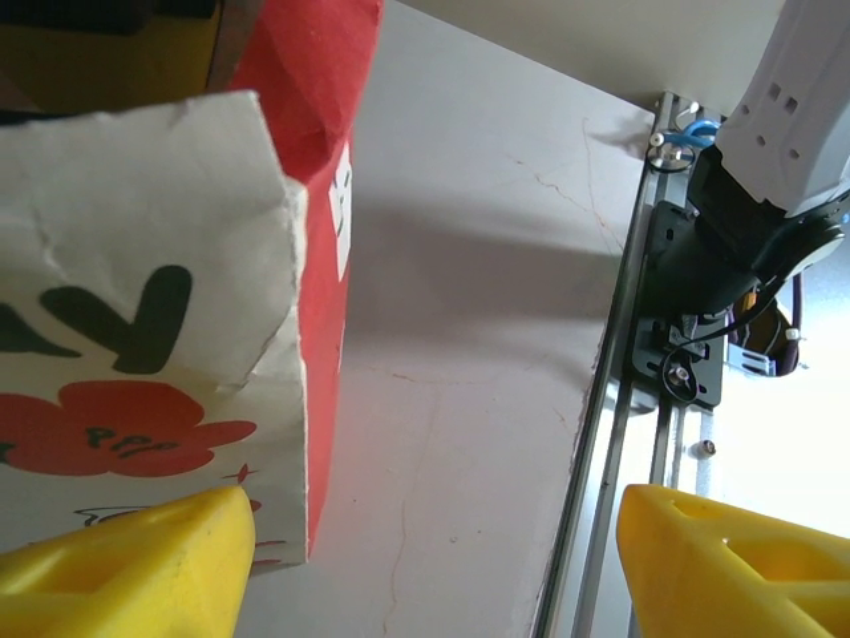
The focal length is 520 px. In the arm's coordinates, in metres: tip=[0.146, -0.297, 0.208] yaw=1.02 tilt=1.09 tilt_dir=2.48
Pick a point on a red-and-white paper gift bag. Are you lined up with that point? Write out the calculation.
Red-and-white paper gift bag: pixel (149, 309)
Where the gripper would land if lowered vertically: (347, 626)
Gap right in the image ≈ -0.043 m
Gap up in the image ≈ 0.011 m
Image right, in the arm's axes = (cos(yaw), sin(yaw)) = (cos(1.02), sin(1.02)) = (0.523, 0.852)
Image up, in the arm's axes = (-sin(yaw), cos(yaw)) = (-0.852, 0.523)
Move = gap right × image right + gap up × image up = -0.043 × (0.523, 0.852) + 0.011 × (-0.852, 0.523) = (-0.032, -0.031) m
Goal = tip + move = (0.146, -0.297) + (-0.032, -0.031) = (0.114, -0.328) m
Length of the move = √((-0.032)² + (-0.031)²) = 0.045 m
Lined up (within 0.02 m)? 0.045 ≥ 0.02, so no
